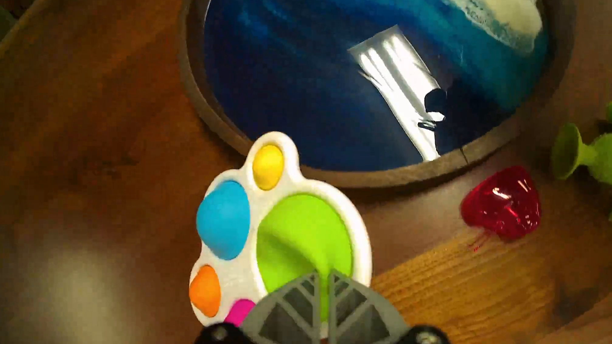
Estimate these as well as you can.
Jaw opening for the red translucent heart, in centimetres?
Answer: 6.6
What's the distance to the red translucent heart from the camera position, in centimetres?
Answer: 24.7
